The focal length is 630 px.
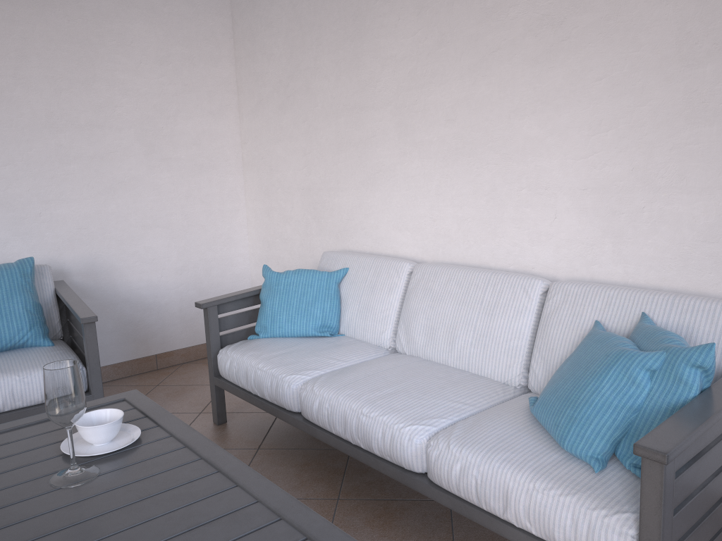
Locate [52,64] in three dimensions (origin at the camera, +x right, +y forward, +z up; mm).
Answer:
(-1629, 3302, 1089)

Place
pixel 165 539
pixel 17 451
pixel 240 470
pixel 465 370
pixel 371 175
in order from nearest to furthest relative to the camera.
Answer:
pixel 165 539
pixel 240 470
pixel 17 451
pixel 465 370
pixel 371 175

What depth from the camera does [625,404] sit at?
61.3 inches

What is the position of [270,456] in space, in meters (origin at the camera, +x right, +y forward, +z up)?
(-0.38, 2.61, -0.78)

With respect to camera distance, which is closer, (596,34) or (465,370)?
(596,34)

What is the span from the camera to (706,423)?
134cm

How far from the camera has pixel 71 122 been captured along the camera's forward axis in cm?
339

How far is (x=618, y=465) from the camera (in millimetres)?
1568

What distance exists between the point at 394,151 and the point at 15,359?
1.93m

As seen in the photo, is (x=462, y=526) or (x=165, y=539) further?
(x=462, y=526)

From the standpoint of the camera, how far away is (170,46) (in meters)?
3.69

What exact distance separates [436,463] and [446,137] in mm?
1439

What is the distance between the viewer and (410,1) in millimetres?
2732

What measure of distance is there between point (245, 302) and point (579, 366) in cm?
173

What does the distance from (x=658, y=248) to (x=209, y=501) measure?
157 cm

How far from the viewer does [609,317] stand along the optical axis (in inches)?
76.8

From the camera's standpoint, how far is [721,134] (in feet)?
6.06

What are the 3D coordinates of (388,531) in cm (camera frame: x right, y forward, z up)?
(9, 204, -85)

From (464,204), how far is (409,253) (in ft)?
1.39

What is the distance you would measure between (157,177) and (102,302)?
2.61 feet

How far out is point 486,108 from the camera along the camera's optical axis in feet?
8.19

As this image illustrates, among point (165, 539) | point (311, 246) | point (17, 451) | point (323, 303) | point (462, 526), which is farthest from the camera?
point (311, 246)

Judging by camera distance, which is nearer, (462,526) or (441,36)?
(462,526)
